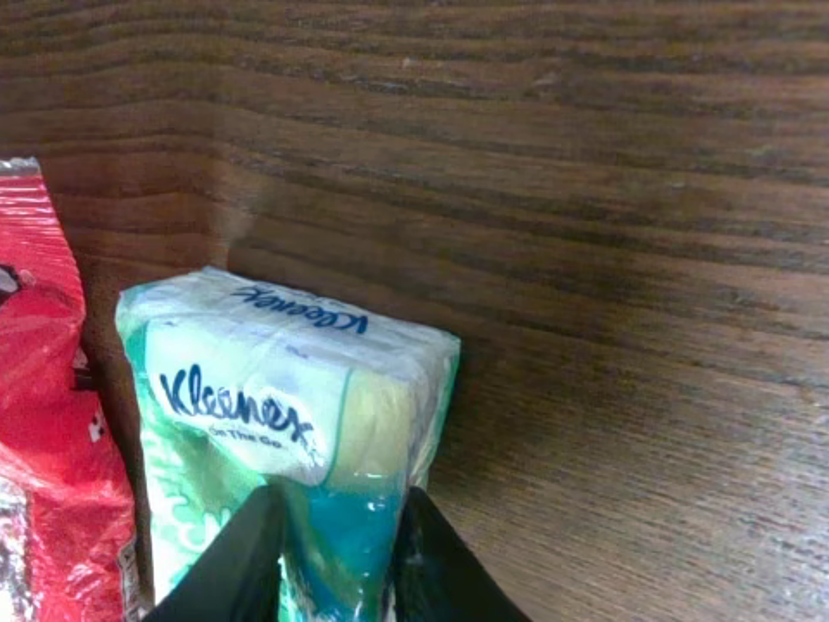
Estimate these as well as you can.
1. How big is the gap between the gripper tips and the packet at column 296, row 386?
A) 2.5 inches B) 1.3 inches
B) 1.3 inches
